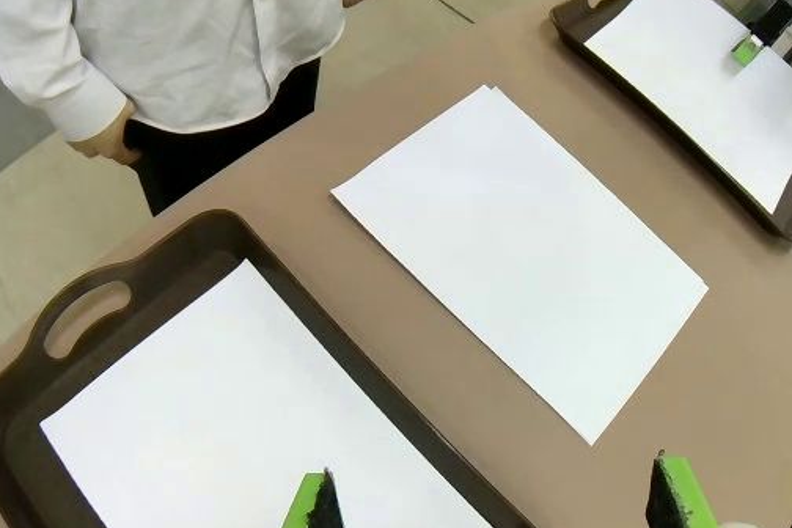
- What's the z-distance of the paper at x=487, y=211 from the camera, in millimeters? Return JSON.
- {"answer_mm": 497}
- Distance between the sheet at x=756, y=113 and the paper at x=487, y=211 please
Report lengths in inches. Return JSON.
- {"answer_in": 17.3}
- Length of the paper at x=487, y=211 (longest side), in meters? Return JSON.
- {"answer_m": 0.300}
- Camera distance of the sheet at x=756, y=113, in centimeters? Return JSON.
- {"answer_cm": 66.2}
